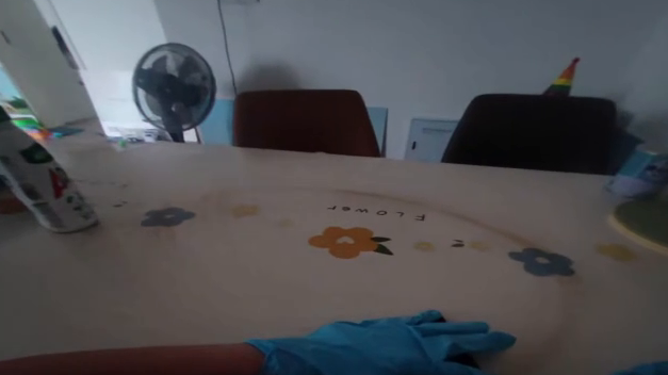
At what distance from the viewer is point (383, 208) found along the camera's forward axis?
557 mm

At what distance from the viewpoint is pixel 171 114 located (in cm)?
170.6

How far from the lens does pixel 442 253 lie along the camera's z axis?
1.371 ft

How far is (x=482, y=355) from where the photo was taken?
0.236 metres

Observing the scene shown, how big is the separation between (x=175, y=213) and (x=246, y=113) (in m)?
0.564

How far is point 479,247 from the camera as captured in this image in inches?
17.11

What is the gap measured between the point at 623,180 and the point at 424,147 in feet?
3.857

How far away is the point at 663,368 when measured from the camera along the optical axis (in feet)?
0.544

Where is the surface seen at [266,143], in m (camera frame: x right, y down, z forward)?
(-0.183, -0.145, 1.006)

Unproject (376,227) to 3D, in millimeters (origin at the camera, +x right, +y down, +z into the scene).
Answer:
(64, 79, 491)

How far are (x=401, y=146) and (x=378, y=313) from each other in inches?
62.27

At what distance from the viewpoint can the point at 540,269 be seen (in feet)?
1.256

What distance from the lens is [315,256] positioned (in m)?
0.413

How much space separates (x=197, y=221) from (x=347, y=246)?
0.793ft

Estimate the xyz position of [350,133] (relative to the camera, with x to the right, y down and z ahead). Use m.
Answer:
(0.049, -0.190, 1.070)

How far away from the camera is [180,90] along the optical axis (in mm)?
1643
